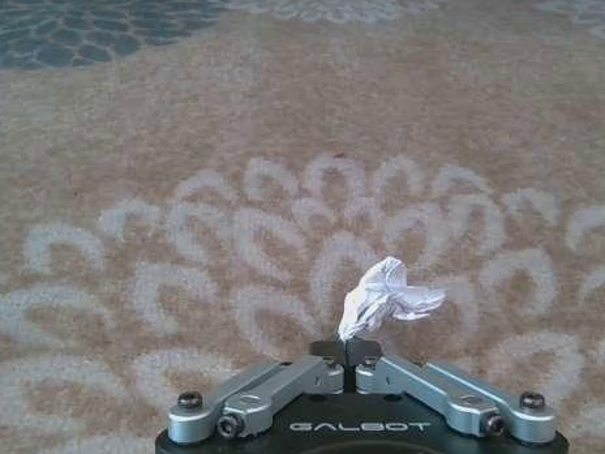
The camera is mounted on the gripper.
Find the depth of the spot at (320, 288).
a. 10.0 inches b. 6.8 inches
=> a
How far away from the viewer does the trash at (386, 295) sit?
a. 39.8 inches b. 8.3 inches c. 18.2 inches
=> b
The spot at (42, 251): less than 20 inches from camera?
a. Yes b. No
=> a
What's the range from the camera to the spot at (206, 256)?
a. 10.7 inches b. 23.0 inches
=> a
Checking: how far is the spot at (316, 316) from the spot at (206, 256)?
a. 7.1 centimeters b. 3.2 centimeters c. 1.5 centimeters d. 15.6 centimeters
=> a
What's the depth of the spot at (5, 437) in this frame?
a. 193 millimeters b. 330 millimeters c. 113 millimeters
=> a
